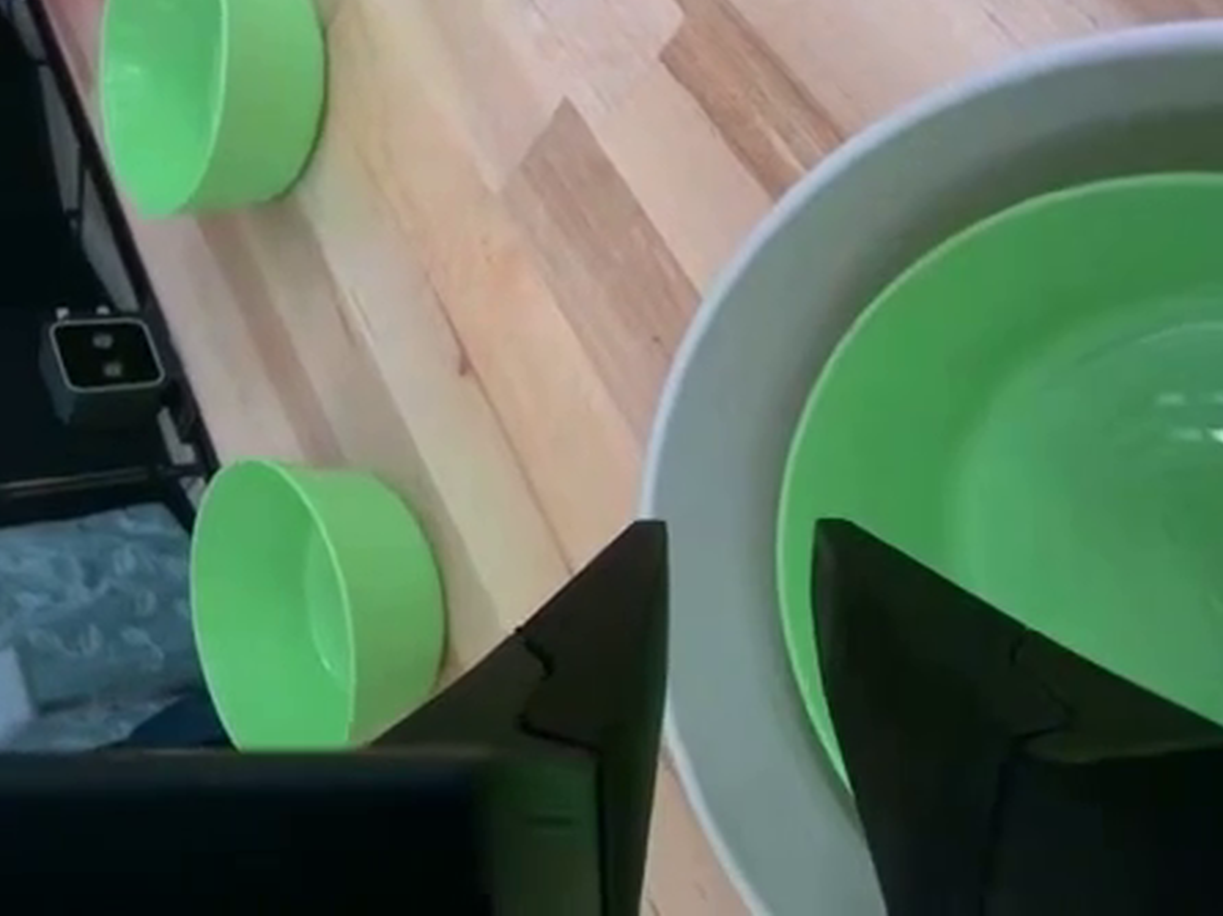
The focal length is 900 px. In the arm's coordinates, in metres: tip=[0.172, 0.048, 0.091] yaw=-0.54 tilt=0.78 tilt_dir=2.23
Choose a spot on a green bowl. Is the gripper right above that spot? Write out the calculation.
Green bowl: at (1139, 478)
Going straight down, the gripper lands at: (1033, 479)
Gap right in the image: about 0.019 m
Gap up in the image: about 0.002 m
Image right, in the arm's axes = (cos(yaw), sin(yaw)) = (cos(-0.54), sin(-0.54)) = (0.858, -0.514)
Image up, in the arm's axes = (-sin(yaw), cos(yaw)) = (0.514, 0.858)
Move = gap right * image right + gap up * image up = 0.019 * (0.858, -0.514) + 0.002 * (0.514, 0.858) = (0.017, -0.008) m
Goal = tip + move = (0.172, 0.048) + (0.017, -0.008) = (0.189, 0.040) m
Length of the move = sqrt(0.017^2 + (-0.008)^2) = 0.019 m
Lined up (within 0.02 m)? 0.019 < 0.02, so yes
